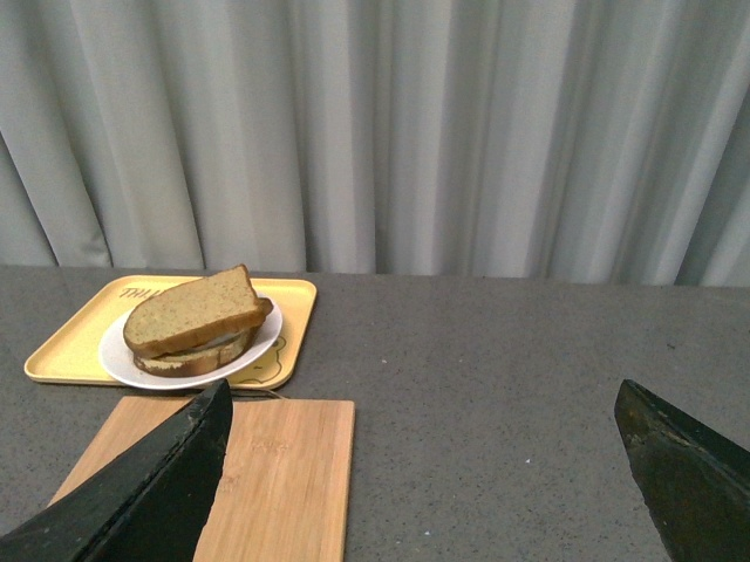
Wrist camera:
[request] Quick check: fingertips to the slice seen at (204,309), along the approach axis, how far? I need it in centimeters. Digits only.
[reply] 34.9
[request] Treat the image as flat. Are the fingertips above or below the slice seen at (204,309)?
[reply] below
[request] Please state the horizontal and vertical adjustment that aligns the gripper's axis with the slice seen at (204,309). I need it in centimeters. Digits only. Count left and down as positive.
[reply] [19.5, 20.6]
